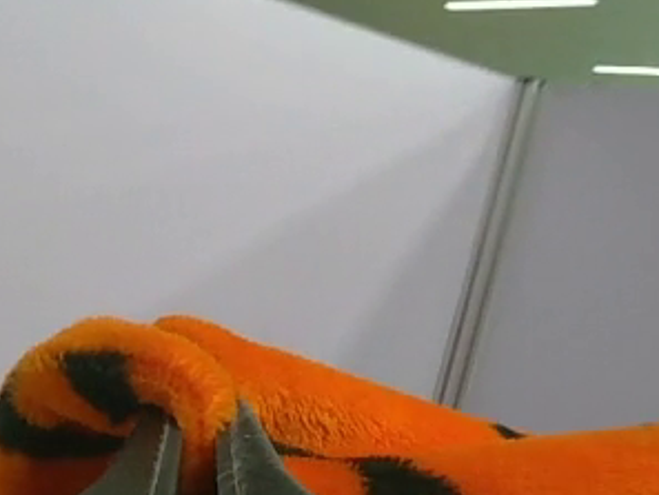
(1) Report the point-to-point distance between the surface at (533,125) and the surface at (56,78).
Solution: In the real scene, the surface at (533,125) and the surface at (56,78) are separated by 0.674 meters, point to point.
(2) does the surface at (533,125) exceed 0.8 meters in distance from the camera
Answer yes or no.
Solution: yes
(3) Give me the range from the camera to the surface at (56,78).
Solution: The surface at (56,78) is at a depth of 0.758 meters.
(4) Is the camera more than 2 meters away from the surface at (542,218)? Answer yes or no.
Solution: no
(5) I'm wondering how far the surface at (174,47) is from the surface at (38,25).
Solution: Measured in 3D, the distance from the surface at (38,25) to the surface at (174,47) is 0.136 meters.
